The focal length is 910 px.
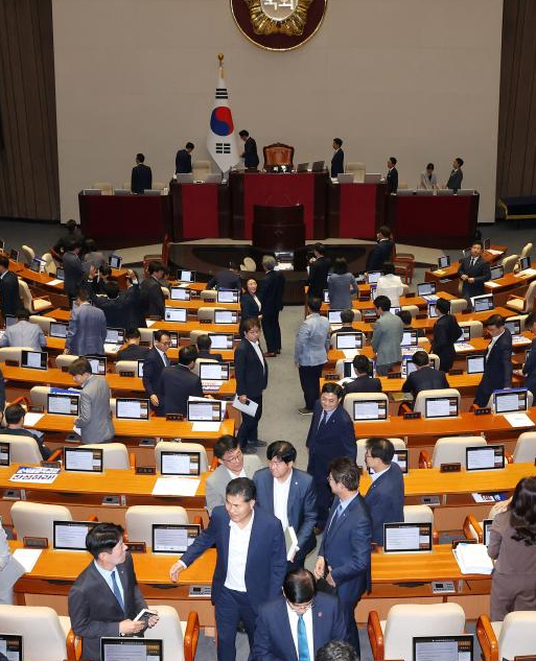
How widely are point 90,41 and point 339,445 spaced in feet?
46.5

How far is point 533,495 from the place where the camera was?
4.76m

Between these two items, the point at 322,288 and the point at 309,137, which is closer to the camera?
the point at 322,288

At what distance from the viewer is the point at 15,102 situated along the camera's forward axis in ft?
63.6

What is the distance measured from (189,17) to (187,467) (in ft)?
44.6

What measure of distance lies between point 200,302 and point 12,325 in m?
2.78

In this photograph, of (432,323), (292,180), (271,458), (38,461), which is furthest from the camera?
(292,180)

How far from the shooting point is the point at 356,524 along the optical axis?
4934 millimetres

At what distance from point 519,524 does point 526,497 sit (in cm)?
16

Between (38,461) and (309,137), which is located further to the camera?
(309,137)

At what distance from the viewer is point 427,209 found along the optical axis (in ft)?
58.3

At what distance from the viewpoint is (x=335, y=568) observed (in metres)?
4.93

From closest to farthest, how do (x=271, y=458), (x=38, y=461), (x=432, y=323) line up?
(x=271, y=458) < (x=38, y=461) < (x=432, y=323)

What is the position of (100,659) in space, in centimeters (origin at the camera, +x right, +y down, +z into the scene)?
(-84, 165, 455)

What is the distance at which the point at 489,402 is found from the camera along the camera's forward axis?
29.2 feet

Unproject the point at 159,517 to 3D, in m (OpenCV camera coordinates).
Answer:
(-0.69, 1.20, 5.83)

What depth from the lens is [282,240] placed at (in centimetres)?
1556

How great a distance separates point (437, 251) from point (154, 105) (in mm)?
6469

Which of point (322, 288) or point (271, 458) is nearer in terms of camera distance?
point (271, 458)

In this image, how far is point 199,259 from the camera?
1617 cm

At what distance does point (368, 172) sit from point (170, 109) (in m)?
4.29

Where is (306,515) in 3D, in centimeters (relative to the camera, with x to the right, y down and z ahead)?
(23, 110, 542)

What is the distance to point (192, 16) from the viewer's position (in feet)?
59.9
